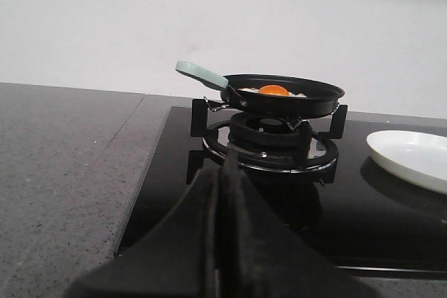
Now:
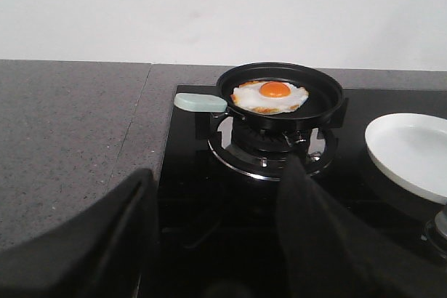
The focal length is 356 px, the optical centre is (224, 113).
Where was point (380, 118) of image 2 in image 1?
[381, 132]
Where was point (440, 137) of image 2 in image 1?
[442, 154]
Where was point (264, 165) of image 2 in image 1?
[264, 156]
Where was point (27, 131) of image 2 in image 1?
[9, 126]
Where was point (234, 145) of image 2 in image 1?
[231, 144]
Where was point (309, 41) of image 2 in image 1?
hidden
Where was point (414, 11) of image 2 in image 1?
[399, 56]
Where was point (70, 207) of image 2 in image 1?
[47, 180]
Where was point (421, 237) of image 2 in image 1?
[442, 220]
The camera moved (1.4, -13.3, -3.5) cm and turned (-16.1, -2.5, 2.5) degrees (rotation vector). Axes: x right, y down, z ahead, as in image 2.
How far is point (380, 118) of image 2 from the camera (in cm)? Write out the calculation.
Match in image 1: (381, 132)
Lens distortion: small
With the camera's turn undone = (381, 132) rotated by (16.1, 2.5, -2.5) degrees = (403, 22)
Shift in y = 22 - 118 = -96 px
Pixels from centre = 22 - 113 = -91 px
Depth = (focal length · move down - pixels from centre · move ahead) / shift = (356 · (-13.3) - (-91) · (-3.5)) / (-96) = (-4734.8 - 318.5) / (-96) = -5053.3 / (-96) = 52.6 cm
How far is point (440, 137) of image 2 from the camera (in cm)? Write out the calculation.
Match in image 1: (442, 154)
Lens distortion: small
With the camera's turn undone = (442, 154) rotated by (16.1, 2.5, -2.5) degrees = (466, 43)
Shift in y = 43 - 137 = -94 px
Pixels from centre = 43 - 113 = -70 px
Depth = (focal length · move down - pixels from centre · move ahead) / shift = (356 · (-13.3) - (-70) · (-3.5)) / (-94) = (-4734.8 - 245) / (-94) = -4979.8 / (-94) = 53.0 cm
